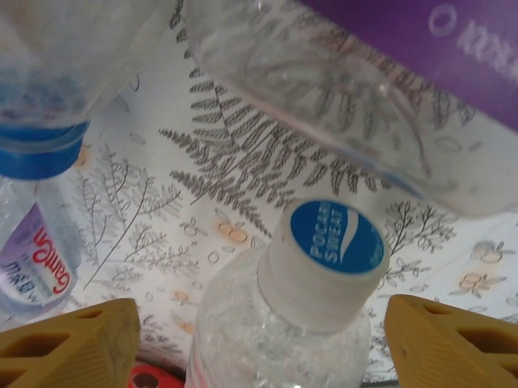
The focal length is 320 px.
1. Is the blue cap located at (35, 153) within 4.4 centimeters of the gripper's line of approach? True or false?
false
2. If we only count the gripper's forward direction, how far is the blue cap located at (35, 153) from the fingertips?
About 0.6 inches, forward only.
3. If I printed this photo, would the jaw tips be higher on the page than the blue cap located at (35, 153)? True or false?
False.
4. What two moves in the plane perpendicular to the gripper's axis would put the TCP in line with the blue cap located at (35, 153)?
Go 2.5 inches to the left and 1.7 inches up.
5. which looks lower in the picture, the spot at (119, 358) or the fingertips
In the picture, the spot at (119, 358) appears lower than the fingertips.
